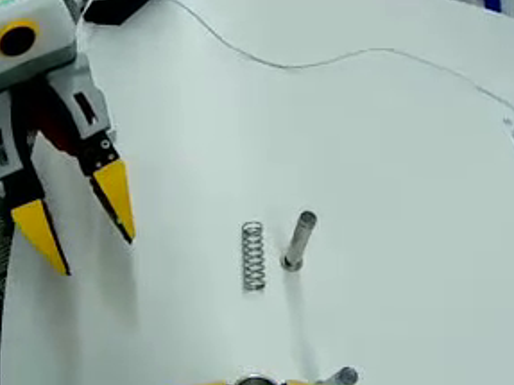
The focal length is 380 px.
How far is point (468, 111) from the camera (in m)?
0.441
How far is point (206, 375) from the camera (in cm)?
22.4
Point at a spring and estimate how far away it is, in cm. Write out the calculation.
Pixel: (253, 230)
Opposite edges: (254, 222), (254, 289)
Size in pixels = 289 - 222 = 67 px
Actual size ~ 5.1 cm
Distance from the camera = focal length * actual size / size in pixels = 380 * 5.1 / 67 = 28.9 cm
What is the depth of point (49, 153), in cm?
32.3
